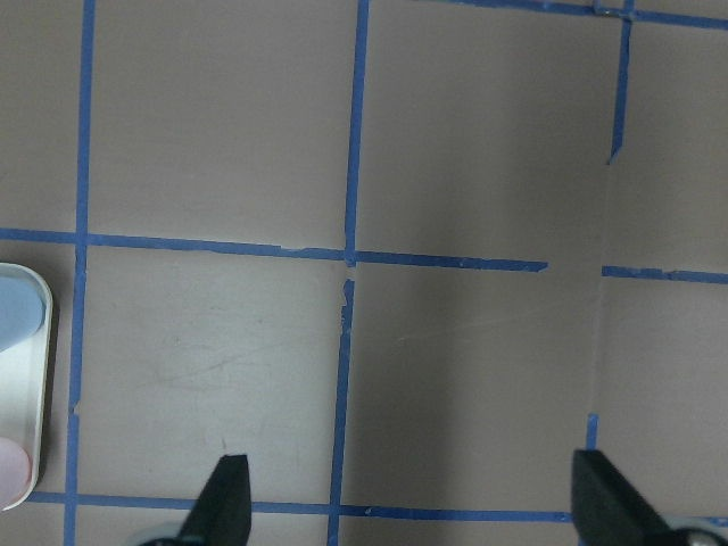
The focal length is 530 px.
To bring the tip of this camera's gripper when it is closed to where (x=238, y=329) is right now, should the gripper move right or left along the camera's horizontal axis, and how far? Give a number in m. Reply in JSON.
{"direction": "left", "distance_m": 0.130}

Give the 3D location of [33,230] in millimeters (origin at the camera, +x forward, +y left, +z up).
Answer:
(469, 297, 40)

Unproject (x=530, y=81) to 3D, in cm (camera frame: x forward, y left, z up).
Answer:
(48.7, -15.1, 17.9)

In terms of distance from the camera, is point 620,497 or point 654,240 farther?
point 654,240

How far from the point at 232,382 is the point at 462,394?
0.701ft

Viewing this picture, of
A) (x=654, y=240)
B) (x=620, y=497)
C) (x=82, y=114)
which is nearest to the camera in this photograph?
(x=620, y=497)

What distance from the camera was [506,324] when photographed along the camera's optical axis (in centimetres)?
49.6

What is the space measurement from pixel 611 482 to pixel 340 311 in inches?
14.61

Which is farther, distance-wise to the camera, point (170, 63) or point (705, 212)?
point (705, 212)

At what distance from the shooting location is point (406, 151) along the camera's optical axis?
48.4 centimetres

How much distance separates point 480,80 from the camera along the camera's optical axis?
48.5 cm

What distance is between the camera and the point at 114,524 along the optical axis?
484 mm

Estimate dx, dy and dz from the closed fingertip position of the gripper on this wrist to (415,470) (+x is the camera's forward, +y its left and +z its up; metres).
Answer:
(0.337, -0.033, -0.126)

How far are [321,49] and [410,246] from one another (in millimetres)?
195

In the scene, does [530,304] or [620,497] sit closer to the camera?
[620,497]

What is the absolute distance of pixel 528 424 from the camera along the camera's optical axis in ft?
1.64

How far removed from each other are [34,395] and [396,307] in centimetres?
33.4

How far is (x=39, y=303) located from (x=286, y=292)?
0.695 feet

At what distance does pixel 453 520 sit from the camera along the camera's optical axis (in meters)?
0.50

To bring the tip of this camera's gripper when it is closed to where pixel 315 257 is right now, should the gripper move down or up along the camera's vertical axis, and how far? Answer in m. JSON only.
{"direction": "up", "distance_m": 0.074}

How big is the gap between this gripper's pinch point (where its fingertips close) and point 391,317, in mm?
330

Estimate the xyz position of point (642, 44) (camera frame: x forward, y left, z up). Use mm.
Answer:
(492, -257, 215)

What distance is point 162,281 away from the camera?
477 millimetres

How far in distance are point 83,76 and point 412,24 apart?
11.69 inches

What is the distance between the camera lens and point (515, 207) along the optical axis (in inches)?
19.36

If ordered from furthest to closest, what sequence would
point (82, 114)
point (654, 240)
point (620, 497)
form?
point (654, 240) > point (82, 114) > point (620, 497)

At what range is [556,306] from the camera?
1.633 ft
